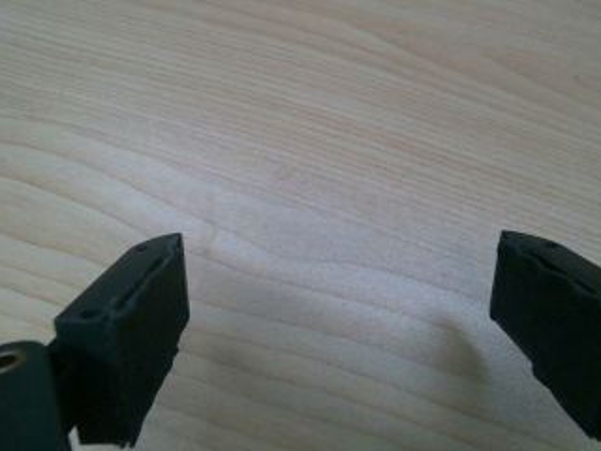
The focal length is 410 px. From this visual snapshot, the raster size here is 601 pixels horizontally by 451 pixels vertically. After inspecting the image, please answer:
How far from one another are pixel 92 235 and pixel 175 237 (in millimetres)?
55

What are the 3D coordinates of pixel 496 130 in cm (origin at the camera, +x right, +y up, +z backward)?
(7.2, 3.5, -14.8)

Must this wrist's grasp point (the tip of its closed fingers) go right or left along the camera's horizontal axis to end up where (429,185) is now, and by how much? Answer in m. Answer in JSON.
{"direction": "right", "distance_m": 0.034}

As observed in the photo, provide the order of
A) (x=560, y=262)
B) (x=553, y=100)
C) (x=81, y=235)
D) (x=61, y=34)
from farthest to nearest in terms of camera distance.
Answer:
(x=61, y=34) → (x=553, y=100) → (x=81, y=235) → (x=560, y=262)

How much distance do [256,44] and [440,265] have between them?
11.9 cm

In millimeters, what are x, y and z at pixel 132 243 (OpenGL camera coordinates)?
(-53, -6, -128)

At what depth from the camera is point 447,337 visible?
0.371ft

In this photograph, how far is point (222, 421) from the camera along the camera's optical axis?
103 mm

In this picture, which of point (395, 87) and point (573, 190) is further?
point (395, 87)

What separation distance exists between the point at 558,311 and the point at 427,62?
12.4 cm

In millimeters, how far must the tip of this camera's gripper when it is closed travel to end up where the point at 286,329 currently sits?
27

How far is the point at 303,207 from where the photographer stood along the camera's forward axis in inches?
5.26

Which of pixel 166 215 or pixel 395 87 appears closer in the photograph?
pixel 166 215

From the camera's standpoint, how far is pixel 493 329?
0.114m

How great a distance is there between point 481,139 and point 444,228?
41mm

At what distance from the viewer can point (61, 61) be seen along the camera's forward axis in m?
0.170

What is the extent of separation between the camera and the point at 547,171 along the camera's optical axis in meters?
0.139

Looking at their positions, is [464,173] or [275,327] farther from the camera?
[464,173]

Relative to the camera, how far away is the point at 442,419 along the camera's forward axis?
0.103 meters

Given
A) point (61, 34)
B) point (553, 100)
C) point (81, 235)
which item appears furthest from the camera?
point (61, 34)

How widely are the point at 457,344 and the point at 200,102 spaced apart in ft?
0.404

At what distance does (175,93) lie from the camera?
0.160m

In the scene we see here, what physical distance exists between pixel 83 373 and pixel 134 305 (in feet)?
0.040

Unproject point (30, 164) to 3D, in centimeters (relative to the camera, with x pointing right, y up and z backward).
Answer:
(-9.5, 2.2, -14.4)

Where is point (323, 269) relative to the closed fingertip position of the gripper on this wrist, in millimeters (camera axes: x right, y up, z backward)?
(-3, -7, -11)

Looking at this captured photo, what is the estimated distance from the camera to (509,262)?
86 millimetres

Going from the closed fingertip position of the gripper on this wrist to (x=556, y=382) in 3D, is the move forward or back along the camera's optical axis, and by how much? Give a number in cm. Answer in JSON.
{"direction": "back", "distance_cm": 3.8}
